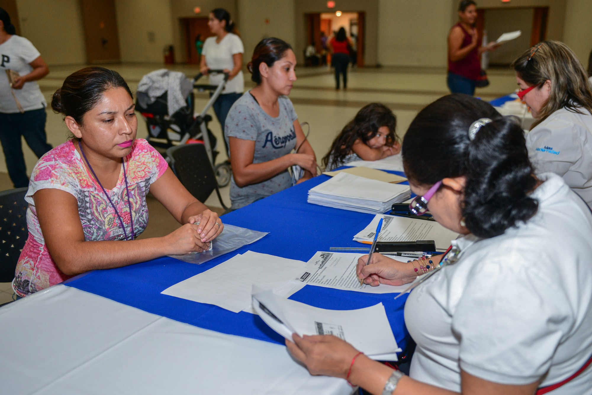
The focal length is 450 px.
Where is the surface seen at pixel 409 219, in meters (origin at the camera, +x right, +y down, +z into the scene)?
(0.42, 0.08, 1.63)

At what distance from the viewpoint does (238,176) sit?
2348 millimetres

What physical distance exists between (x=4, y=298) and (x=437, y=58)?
14868 millimetres

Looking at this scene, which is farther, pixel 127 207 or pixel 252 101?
pixel 252 101

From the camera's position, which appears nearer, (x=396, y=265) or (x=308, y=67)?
(x=396, y=265)

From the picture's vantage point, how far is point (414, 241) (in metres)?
1.42

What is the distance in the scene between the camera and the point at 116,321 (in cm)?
101

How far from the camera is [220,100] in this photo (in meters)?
4.74

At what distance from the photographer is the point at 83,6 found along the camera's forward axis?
17.4 metres

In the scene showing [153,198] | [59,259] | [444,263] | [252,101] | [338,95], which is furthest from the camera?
[338,95]

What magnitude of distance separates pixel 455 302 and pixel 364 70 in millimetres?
15280

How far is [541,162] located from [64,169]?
4.17ft

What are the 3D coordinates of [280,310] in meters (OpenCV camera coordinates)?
(-0.03, 0.21, 0.84)

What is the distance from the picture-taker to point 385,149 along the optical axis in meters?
2.71

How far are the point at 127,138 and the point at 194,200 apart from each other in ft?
1.26

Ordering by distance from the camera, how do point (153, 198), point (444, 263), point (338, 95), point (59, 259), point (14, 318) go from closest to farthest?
point (444, 263) → point (14, 318) → point (59, 259) → point (153, 198) → point (338, 95)

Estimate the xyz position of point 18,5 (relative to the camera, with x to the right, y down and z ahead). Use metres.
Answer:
(-9.49, -6.54, 15.26)

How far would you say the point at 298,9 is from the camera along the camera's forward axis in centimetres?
1659

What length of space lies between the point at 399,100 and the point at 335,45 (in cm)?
341

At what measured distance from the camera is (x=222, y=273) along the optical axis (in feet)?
3.98

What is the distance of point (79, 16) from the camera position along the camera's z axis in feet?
57.4

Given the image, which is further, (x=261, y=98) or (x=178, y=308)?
(x=261, y=98)

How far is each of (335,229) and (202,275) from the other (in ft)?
1.73
